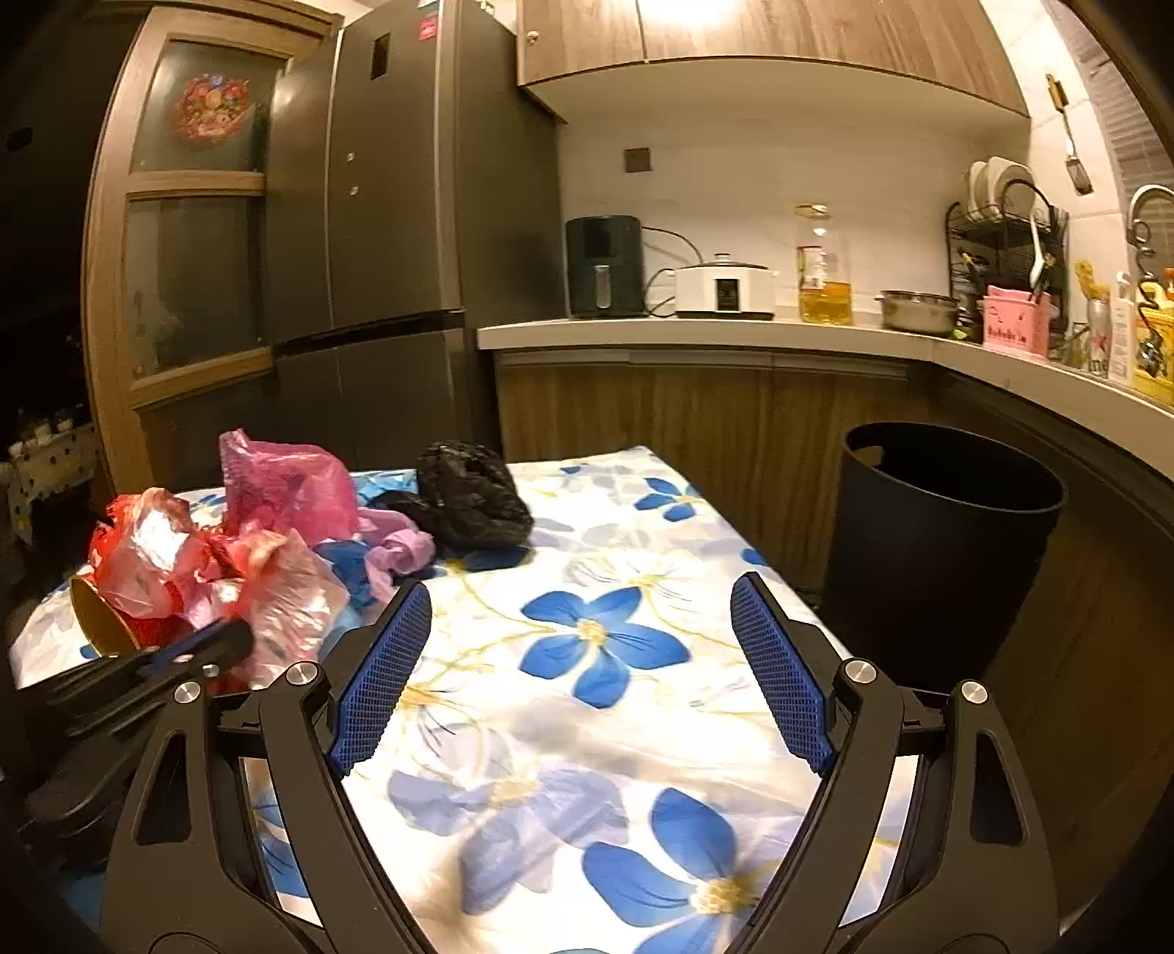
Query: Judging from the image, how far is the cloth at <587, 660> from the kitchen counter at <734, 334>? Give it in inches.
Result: 29.3 inches.
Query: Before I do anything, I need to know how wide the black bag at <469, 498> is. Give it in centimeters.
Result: 9.5 centimeters.
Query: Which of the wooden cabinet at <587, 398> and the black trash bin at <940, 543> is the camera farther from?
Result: The wooden cabinet.
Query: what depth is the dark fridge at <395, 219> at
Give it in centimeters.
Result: 81.7 centimeters.
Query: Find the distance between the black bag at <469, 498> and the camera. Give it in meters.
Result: 0.294 meters.
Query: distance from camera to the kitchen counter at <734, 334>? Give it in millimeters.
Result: 807 millimeters.
